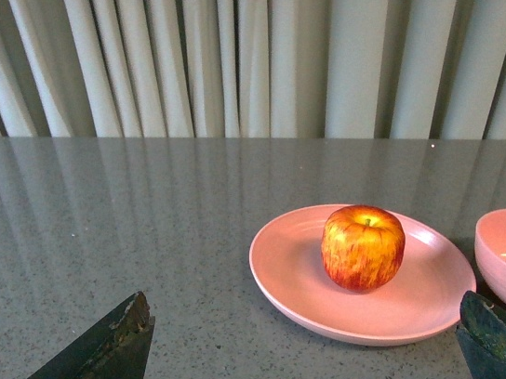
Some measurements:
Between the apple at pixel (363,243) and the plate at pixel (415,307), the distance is 8 centimetres.
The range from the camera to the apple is 29 centimetres.
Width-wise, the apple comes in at 7 centimetres.
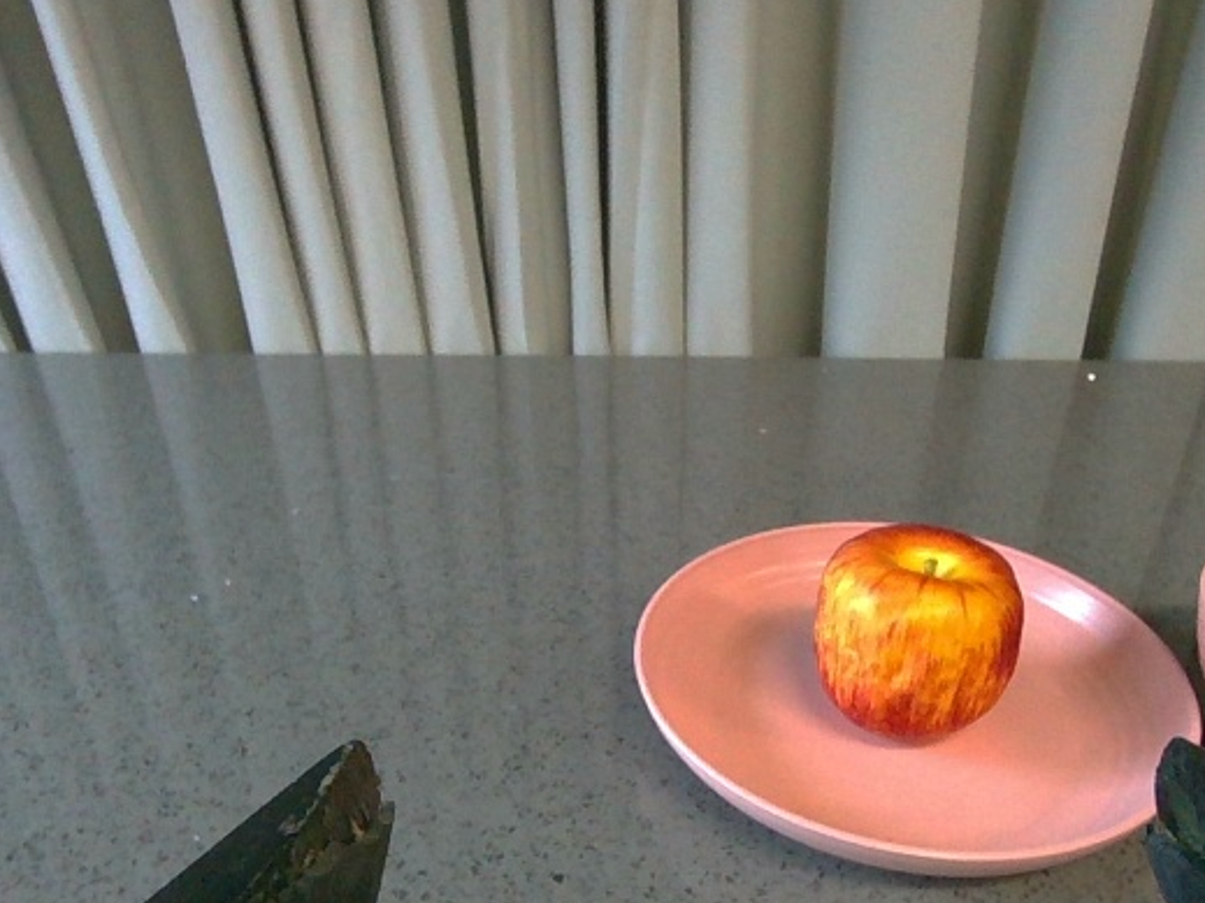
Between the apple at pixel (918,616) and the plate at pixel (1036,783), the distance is 7 centimetres.
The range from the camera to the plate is 31 centimetres.
